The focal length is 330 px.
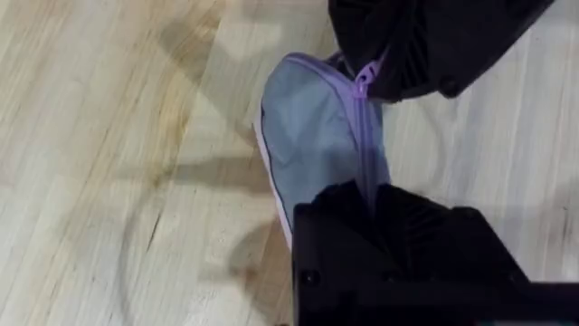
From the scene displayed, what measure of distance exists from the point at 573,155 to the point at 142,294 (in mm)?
385

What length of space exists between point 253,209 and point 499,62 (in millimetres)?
260

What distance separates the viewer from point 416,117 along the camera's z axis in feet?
0.955

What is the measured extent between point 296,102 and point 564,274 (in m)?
0.268

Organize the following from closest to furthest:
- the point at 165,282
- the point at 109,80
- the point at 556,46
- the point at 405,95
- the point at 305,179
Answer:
1. the point at 405,95
2. the point at 305,179
3. the point at 165,282
4. the point at 109,80
5. the point at 556,46

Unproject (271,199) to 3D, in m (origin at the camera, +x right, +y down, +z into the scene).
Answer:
(-0.013, 0.028, 0.274)

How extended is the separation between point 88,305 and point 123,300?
2.7 centimetres

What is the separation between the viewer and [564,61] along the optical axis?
0.305m

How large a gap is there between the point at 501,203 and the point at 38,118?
0.400 metres

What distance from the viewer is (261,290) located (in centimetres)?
26.3

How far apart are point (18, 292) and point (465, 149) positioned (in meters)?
0.382

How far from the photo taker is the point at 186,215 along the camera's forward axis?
0.269 meters

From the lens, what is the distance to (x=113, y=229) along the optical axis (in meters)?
0.265

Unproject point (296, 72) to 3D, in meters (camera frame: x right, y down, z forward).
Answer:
(0.006, -0.061, 0.216)

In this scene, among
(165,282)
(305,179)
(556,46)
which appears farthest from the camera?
(556,46)

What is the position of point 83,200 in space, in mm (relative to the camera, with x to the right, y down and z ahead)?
(-165, 28, 268)

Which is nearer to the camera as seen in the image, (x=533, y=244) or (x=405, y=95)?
(x=405, y=95)

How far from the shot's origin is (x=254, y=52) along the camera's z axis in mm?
294

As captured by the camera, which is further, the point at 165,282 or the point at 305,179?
the point at 165,282

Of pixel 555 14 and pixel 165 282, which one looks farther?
pixel 555 14

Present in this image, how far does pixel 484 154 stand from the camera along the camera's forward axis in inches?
11.36

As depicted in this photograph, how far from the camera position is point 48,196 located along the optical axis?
267 mm

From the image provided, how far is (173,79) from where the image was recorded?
0.287m
